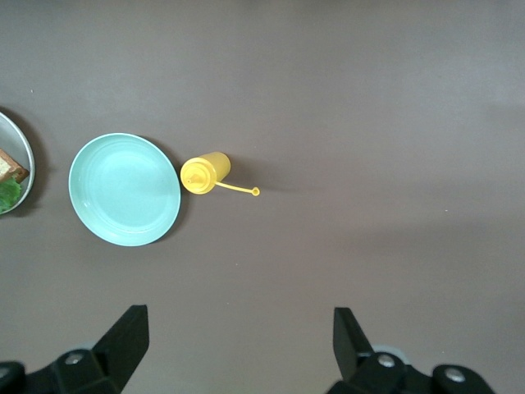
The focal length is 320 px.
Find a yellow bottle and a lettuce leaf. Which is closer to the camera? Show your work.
Yellow bottle: at (203, 171), depth ~ 40.0 cm
Lettuce leaf: at (10, 189), depth ~ 54.9 cm
Comparison: 40.0 < 54.9
Answer: yellow bottle
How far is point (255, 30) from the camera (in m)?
0.498
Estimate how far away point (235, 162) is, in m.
0.545
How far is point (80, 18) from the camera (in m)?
0.511
